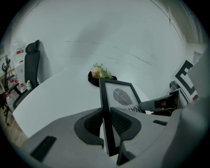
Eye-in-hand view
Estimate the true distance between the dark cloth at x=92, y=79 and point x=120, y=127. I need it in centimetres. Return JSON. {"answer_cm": 34.6}
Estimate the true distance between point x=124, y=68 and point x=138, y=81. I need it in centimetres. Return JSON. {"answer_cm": 29.5}
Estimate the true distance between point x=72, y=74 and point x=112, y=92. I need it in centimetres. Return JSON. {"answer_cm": 43.9}
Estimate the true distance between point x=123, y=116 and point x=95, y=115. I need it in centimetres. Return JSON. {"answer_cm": 4.8}
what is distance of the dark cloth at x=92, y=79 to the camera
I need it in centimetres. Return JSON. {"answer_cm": 37.5}
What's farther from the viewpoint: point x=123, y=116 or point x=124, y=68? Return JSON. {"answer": "point x=124, y=68"}
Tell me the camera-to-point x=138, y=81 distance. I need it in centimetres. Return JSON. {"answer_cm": 60.1}
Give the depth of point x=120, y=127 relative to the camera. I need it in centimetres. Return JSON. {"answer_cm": 7.0}
